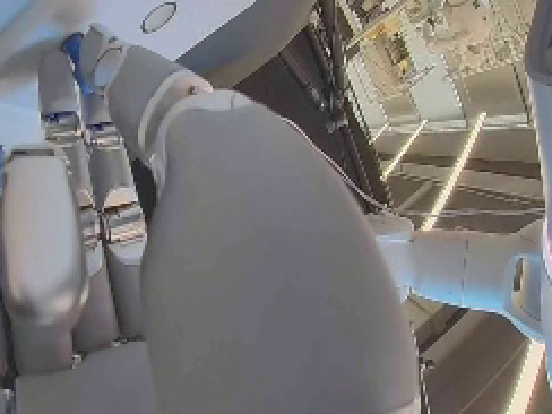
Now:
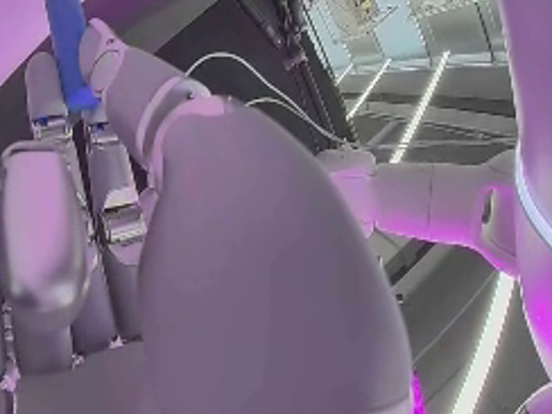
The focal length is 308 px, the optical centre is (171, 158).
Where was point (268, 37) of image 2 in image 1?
[312, 99]
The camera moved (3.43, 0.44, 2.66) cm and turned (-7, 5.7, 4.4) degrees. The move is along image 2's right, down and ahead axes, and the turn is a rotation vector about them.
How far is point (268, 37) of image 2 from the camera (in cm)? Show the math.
Same point in image 1: (312, 99)
Lens distortion: too large to triangulate
Estimated depth ≈ 66.8 cm
